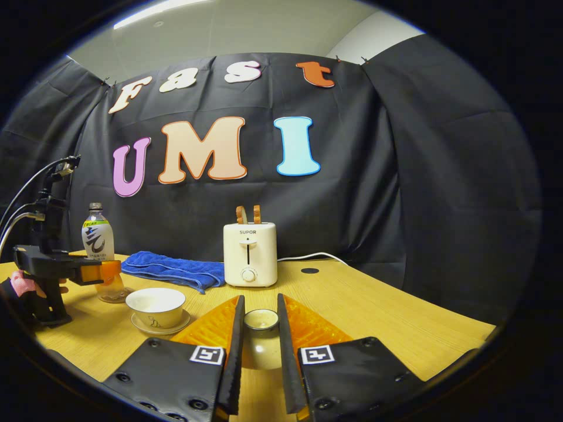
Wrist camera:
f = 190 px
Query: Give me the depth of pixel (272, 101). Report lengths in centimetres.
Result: 76.8 cm
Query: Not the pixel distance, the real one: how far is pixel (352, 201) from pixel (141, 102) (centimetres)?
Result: 131.6 cm
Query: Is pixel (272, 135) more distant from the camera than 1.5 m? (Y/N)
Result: N
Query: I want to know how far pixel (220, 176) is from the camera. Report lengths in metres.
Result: 0.738 m
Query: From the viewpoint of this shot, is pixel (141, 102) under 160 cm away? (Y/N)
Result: Y
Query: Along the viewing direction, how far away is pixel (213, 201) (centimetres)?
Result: 73.9 cm
